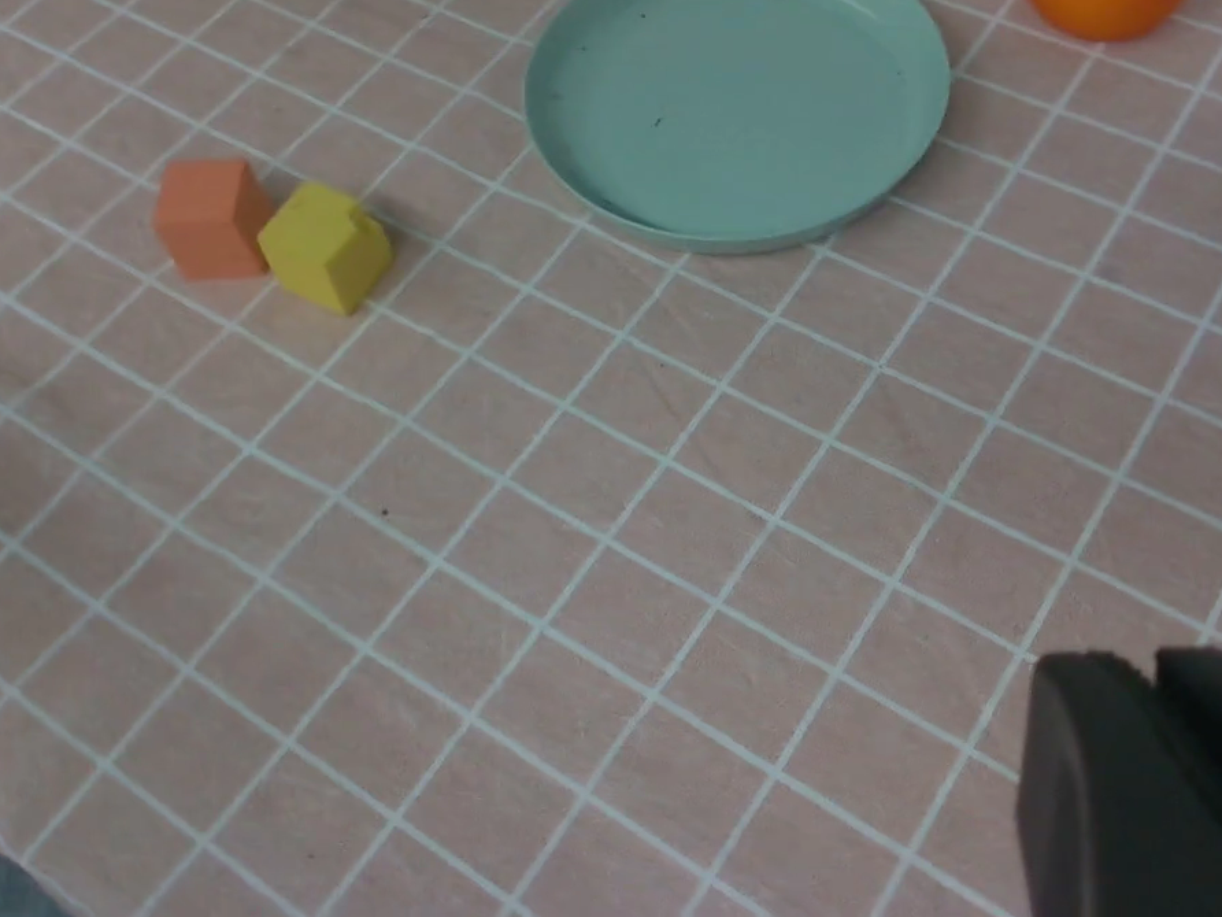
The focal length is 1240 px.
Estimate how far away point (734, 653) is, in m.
0.433
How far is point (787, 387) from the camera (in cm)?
49.1
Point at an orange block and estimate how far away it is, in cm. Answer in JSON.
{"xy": [213, 206], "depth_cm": 51.6}
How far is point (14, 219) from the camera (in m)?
0.578
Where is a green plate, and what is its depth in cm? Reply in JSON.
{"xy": [737, 71], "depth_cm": 58.3}
